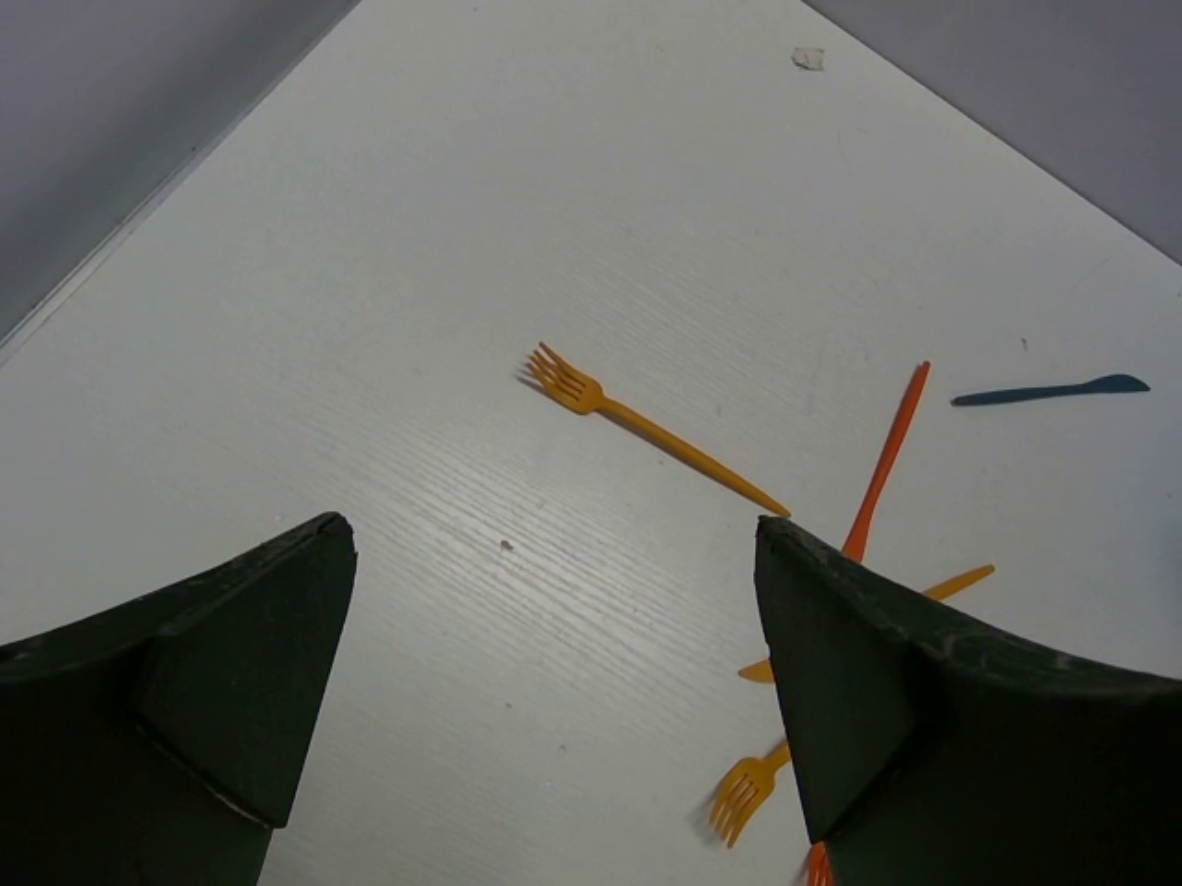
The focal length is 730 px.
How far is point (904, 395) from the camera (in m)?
0.47
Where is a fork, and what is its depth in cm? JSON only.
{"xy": [748, 783], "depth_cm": 37.5}
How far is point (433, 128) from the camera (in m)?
0.44
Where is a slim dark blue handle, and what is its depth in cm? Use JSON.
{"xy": [1114, 383], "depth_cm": 53.2}
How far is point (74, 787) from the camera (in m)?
0.07
